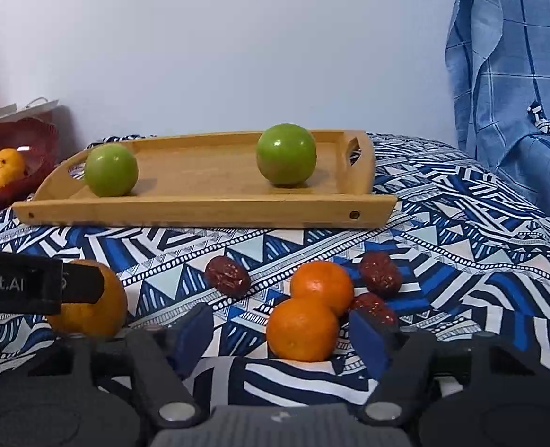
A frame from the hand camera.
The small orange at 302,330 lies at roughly 15.7 centimeters from the camera.
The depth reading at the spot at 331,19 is 63.4 centimeters.
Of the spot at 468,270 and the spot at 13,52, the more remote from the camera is the spot at 13,52.
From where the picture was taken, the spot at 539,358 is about 12.0 centimeters away.
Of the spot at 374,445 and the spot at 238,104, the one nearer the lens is the spot at 374,445.
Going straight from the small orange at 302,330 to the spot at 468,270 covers 13.9 centimeters.
